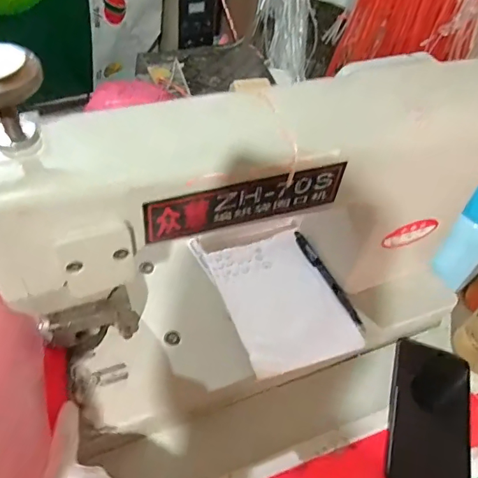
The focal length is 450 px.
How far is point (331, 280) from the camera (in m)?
0.518
